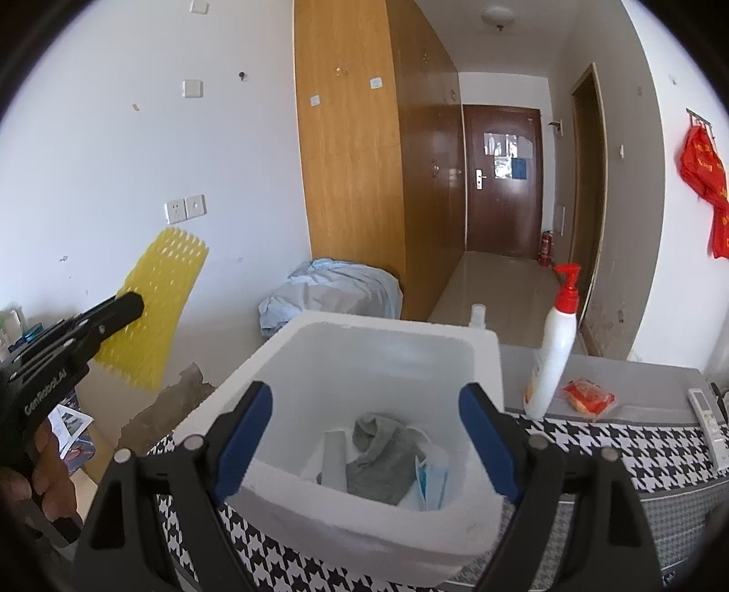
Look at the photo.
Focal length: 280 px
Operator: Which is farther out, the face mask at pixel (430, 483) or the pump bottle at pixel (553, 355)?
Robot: the pump bottle
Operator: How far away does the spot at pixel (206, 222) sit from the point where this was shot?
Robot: 0.968 meters
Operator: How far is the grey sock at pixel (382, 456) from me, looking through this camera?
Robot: 0.243 meters
